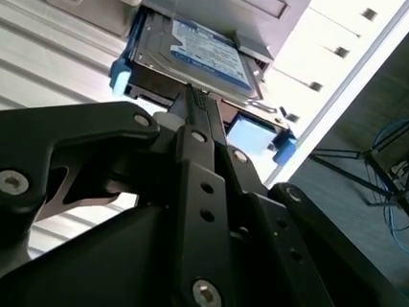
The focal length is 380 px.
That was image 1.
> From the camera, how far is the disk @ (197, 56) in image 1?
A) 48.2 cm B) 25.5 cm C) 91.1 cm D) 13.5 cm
B
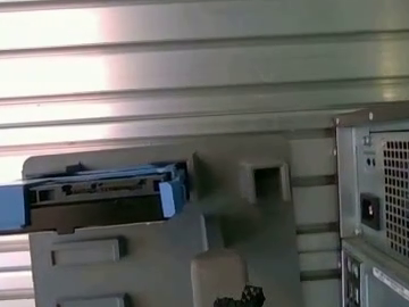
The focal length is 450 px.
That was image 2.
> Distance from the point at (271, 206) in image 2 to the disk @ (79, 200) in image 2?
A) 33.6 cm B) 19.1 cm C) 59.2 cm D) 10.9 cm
B
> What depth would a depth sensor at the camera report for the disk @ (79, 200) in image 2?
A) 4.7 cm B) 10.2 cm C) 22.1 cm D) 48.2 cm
C
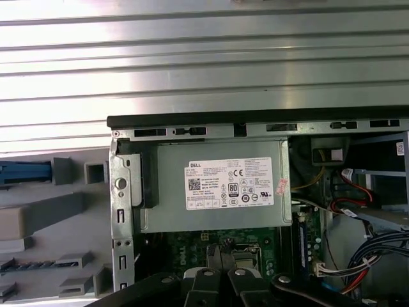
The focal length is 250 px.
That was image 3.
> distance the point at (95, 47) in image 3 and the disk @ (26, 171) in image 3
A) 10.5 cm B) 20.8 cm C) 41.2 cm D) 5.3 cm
B
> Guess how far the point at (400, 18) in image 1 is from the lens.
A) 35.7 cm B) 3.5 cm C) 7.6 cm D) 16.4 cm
A
